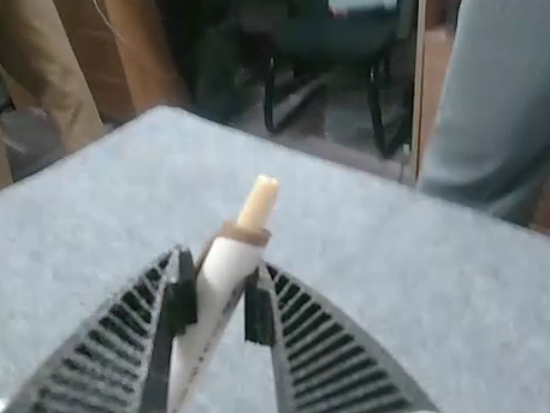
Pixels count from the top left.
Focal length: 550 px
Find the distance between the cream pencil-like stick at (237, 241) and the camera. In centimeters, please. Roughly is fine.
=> 13 centimeters.
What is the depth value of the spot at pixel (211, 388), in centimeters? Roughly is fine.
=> 40 centimeters.
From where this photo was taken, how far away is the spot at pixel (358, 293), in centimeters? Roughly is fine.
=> 47 centimeters.
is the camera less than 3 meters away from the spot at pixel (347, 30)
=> Yes.
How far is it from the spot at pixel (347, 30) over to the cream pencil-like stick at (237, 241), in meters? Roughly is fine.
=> 1.61 meters.
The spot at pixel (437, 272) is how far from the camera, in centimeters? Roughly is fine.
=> 48 centimeters.
